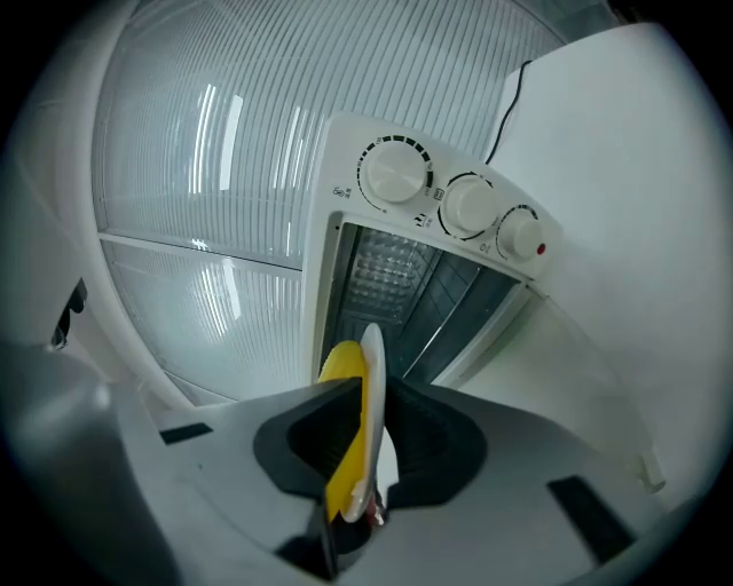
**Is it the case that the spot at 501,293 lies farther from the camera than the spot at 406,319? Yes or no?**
no

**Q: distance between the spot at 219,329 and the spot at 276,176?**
The distance is about 0.622 metres.

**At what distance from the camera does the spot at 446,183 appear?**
I'd estimate 0.112 metres.

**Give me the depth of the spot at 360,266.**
Roughly 0.423 metres.

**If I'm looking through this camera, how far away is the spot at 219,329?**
0.568 metres, roughly.

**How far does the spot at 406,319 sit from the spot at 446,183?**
Around 0.434 metres.

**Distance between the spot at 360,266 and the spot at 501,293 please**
The distance is about 0.306 metres.

